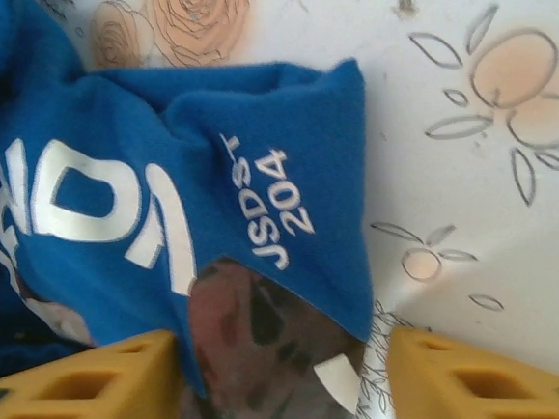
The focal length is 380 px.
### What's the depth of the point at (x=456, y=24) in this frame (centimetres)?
6.5 centimetres

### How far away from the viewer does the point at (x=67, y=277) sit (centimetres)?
9.6 centimetres

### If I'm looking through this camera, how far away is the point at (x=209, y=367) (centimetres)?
8.5 centimetres

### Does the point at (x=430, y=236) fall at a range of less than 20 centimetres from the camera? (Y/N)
Y

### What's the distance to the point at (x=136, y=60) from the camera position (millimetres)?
120 millimetres

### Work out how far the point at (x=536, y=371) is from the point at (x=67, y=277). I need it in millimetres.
106 millimetres

